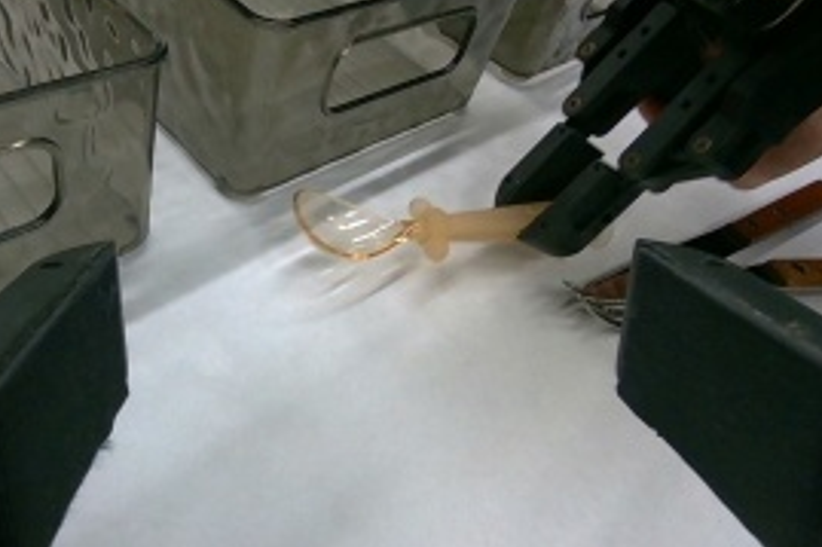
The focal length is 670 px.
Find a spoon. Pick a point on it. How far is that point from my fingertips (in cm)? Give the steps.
Where the fingertips would meet: pixel (377, 273), depth: about 11.4 cm
Spoon: pixel (346, 227), depth: about 25.6 cm
Forward = object depth - fingertip depth = 25.6 - 11.4 = 14.2 cm
Right of the fingertips: about 0.1 cm
Down from the fingertips: about -0.8 cm
Total distance = sqrt(forward^2 + right^2 + down^2) = sqrt(14.2^2 + 0.1^2 + (-0.8)^2) = 14.2 cm
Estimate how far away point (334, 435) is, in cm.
19.5
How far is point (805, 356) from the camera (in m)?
0.068
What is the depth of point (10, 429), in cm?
6.6
